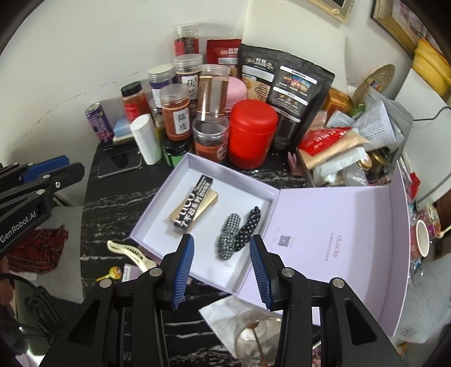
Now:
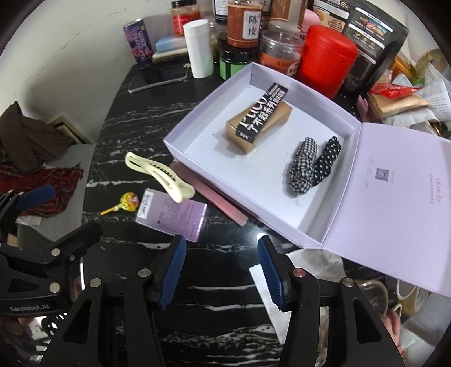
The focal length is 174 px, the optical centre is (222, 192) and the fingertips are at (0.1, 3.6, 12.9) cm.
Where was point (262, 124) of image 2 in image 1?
[191, 218]
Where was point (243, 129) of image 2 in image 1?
[178, 225]
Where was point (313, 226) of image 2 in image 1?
[238, 279]
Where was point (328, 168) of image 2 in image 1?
[248, 236]
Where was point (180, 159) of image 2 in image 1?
[143, 245]
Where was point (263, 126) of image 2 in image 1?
[193, 218]
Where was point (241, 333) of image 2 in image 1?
[204, 351]
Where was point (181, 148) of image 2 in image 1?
[143, 235]
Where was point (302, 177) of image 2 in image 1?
[224, 250]
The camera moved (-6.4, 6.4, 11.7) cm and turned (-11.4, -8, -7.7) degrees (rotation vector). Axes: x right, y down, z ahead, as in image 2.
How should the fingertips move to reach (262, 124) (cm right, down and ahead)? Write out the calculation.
Match in image 1: (191, 218)
Lens distortion: too large to triangulate
Depth: about 19.6 cm
Right of the camera: about 4.9 cm
Down from the camera: about -8.2 cm
Offset = (right, down, depth) - fingertips = (4.9, -8.2, 19.6) - (0.1, 3.6, 12.9) = (4.8, -11.8, 6.7) cm
Between the fingers? no
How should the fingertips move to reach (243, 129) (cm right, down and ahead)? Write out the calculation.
Match in image 1: (178, 225)
Lens distortion: too large to triangulate
Depth: about 19.6 cm
Right of the camera: about 2.6 cm
Down from the camera: about -7.5 cm
Offset = (right, down, depth) - fingertips = (2.6, -7.5, 19.6) - (0.1, 3.6, 12.9) = (2.5, -11.1, 6.7) cm
Between the fingers? no
